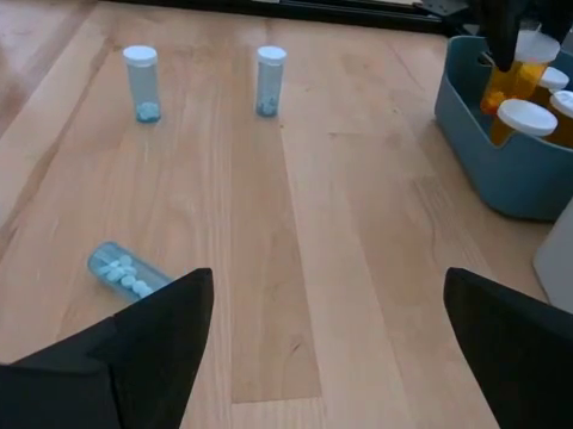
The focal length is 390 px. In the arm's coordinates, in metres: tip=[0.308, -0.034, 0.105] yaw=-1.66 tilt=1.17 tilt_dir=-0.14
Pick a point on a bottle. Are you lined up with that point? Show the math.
Bottle: at (141, 58)
Where the gripper would land if lowered vertically: (284, 426)
Offset right in the picture ≈ -0.127 m
Offset up in the picture ≈ 0.250 m
Picture right, in the arm's axes = (cos(yaw), sin(yaw)) = (cos(-1.66), sin(-1.66)) = (-0.089, -0.996)
Picture up, in the arm's axes = (-sin(yaw), cos(yaw)) = (0.996, -0.089)
Move = offset right * picture right + offset up * picture up = -0.127 * (-0.089, -0.996) + 0.250 * (0.996, -0.089) = (0.260, 0.104) m
Goal = tip + move = (0.308, -0.034) + (0.260, 0.104) = (0.568, 0.070) m
Length of the move = sqrt(0.260^2 + 0.104^2) = 0.280 m
Lined up (within 0.02 m)? 0.280 >= 0.02, so no
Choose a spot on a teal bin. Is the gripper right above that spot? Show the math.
Teal bin: at (525, 174)
Where the gripper would land if lowered vertically: (284, 426)
Offset right in the picture ≈ 0.172 m
Offset up in the picture ≈ 0.162 m
Picture right, in the arm's axes = (cos(yaw), sin(yaw)) = (cos(-1.66), sin(-1.66)) = (-0.089, -0.996)
Picture up, in the arm's axes = (-sin(yaw), cos(yaw)) = (0.996, -0.089)
Move = offset right * picture right + offset up * picture up = 0.172 * (-0.089, -0.996) + 0.162 * (0.996, -0.089) = (0.146, -0.186) m
Goal = tip + move = (0.308, -0.034) + (0.146, -0.186) = (0.454, -0.220) m
Length of the move = sqrt(0.146^2 + (-0.186)^2) = 0.236 m
Lined up (within 0.02 m)? 0.236 >= 0.02, so no
